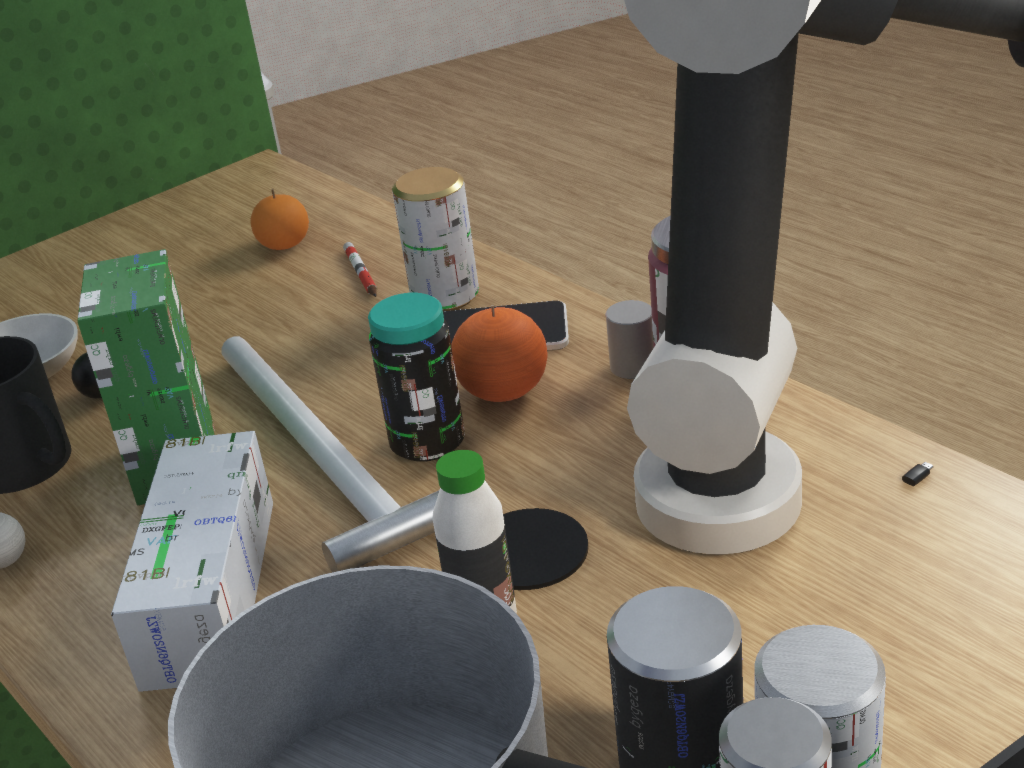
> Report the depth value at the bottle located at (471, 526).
approx. 2.9 ft
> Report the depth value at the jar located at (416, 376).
approx. 3.5 ft
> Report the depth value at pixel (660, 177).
approx. 10.7 ft
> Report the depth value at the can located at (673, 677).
approx. 2.4 ft
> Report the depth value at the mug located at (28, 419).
approx. 3.7 ft
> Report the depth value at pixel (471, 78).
approx. 12.9 ft
